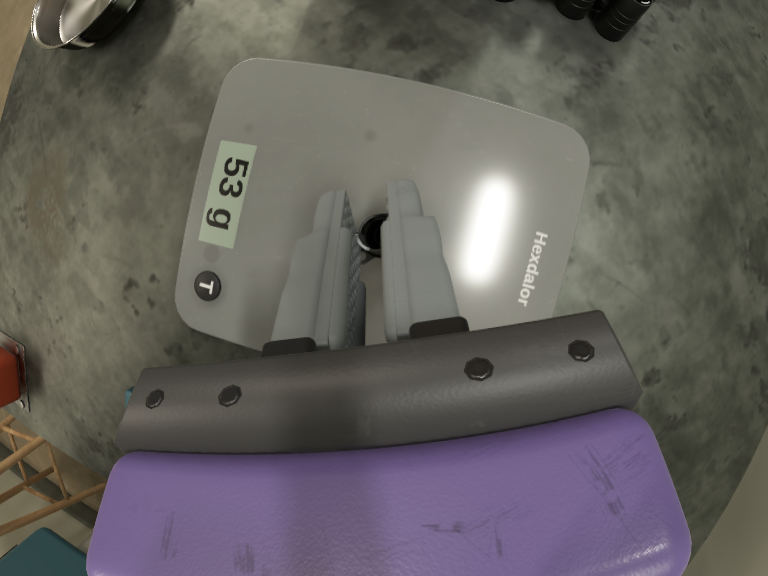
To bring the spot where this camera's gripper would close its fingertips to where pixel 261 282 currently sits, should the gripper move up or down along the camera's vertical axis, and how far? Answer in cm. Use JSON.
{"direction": "down", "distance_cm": 2.4}

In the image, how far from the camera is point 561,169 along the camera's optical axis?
0.197m

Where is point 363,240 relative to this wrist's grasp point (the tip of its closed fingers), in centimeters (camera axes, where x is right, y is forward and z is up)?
(-0.4, 1.0, -0.8)

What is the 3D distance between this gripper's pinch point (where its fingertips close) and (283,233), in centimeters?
8.0

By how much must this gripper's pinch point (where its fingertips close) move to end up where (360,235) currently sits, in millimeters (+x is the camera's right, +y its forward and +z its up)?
(-5, 4, -7)

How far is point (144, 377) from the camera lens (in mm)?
72

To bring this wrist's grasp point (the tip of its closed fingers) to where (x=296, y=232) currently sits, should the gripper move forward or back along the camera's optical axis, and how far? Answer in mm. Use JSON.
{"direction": "forward", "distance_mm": 61}

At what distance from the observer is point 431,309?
0.087 meters

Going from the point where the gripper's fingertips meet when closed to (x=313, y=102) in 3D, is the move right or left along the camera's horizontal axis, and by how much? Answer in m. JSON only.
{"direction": "left", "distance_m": 0.035}

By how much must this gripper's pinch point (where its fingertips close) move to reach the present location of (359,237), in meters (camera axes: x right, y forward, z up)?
(-0.005, 0.000, -0.008)

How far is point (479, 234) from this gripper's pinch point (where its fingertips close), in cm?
7.7

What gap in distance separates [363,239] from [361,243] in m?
0.014

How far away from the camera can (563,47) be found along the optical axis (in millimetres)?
202

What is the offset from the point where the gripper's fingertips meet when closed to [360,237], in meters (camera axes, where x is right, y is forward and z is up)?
(-0.005, 0.003, -0.008)

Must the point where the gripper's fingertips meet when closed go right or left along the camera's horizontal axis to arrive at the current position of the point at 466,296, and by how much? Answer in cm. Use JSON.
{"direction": "right", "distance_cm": 4.8}

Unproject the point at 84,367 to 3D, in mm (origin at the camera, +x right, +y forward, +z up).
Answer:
(-244, 257, -65)

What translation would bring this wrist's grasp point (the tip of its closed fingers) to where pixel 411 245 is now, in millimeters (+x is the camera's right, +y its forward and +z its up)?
(12, -45, -16)

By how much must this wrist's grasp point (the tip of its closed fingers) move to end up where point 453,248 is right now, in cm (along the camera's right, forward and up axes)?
(4.1, 5.6, -0.7)
